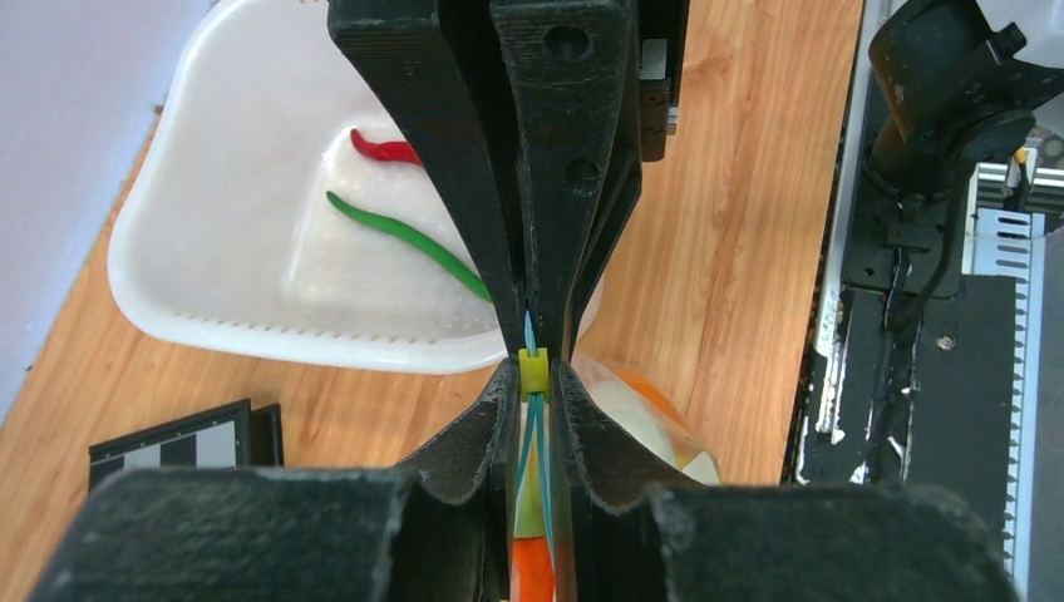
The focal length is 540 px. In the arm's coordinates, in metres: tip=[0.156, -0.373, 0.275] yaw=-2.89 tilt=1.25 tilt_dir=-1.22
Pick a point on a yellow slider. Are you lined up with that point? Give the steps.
Yellow slider: pixel (535, 366)
Going straight down, the gripper lands at: (637, 450)
Gap right in the image ≈ 0.002 m
Gap up in the image ≈ -0.001 m
Image right, in the arm's axes = (cos(yaw), sin(yaw)) = (cos(-2.89), sin(-2.89)) = (-0.969, -0.249)
Image up, in the arm's axes = (-sin(yaw), cos(yaw)) = (0.249, -0.969)
Move = gap right * image right + gap up * image up = 0.002 * (-0.969, -0.249) + (-0.001) * (0.249, -0.969) = (-0.002, 0.000) m
New position = tip + move = (0.156, -0.373) + (-0.002, 0.000) = (0.154, -0.373) m
Distance to move = sqrt((-0.002)^2 + 0.000^2) = 0.002 m
Lined up (within 0.02 m)? 0.002 < 0.02, so yes
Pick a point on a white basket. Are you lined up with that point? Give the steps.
White basket: pixel (202, 289)
Going straight down, the gripper lands at: (637, 450)
Gap right in the image ≈ -0.296 m
Gap up in the image ≈ 0.106 m
Image right, in the arm's axes = (cos(yaw), sin(yaw)) = (cos(-2.89), sin(-2.89)) = (-0.969, -0.249)
Image up, in the arm's axes = (-sin(yaw), cos(yaw)) = (0.249, -0.969)
Move = gap right * image right + gap up * image up = -0.296 * (-0.969, -0.249) + 0.106 * (0.249, -0.969) = (0.313, -0.029) m
New position = tip + move = (0.156, -0.373) + (0.313, -0.029) = (0.469, -0.402) m
Distance to move = sqrt(0.313^2 + (-0.029)^2) = 0.314 m
Lined up (within 0.02 m)? 0.314 >= 0.02, so no
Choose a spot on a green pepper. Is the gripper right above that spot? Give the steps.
Green pepper: pixel (404, 235)
Going straight down, the gripper lands at: (637, 450)
Gap right in the image ≈ -0.189 m
Gap up in the image ≈ 0.181 m
Image right, in the arm's axes = (cos(yaw), sin(yaw)) = (cos(-2.89), sin(-2.89)) = (-0.969, -0.249)
Image up, in the arm's axes = (-sin(yaw), cos(yaw)) = (0.249, -0.969)
Move = gap right * image right + gap up * image up = -0.189 * (-0.969, -0.249) + 0.181 * (0.249, -0.969) = (0.228, -0.128) m
New position = tip + move = (0.156, -0.373) + (0.228, -0.128) = (0.384, -0.501) m
Distance to move = sqrt(0.228^2 + (-0.128)^2) = 0.261 m
Lined up (within 0.02 m)? 0.261 >= 0.02, so no
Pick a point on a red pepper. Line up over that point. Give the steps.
Red pepper: pixel (382, 151)
Going straight down, the gripper lands at: (637, 450)
Gap right in the image ≈ -0.219 m
Gap up in the image ≈ 0.269 m
Image right, in the arm's axes = (cos(yaw), sin(yaw)) = (cos(-2.89), sin(-2.89)) = (-0.969, -0.249)
Image up, in the arm's axes = (-sin(yaw), cos(yaw)) = (0.249, -0.969)
Move = gap right * image right + gap up * image up = -0.219 * (-0.969, -0.249) + 0.269 * (0.249, -0.969) = (0.279, -0.206) m
New position = tip + move = (0.156, -0.373) + (0.279, -0.206) = (0.435, -0.579) m
Distance to move = sqrt(0.279^2 + (-0.206)^2) = 0.347 m
Lined up already (within 0.02 m)? 0.347 >= 0.02, so no
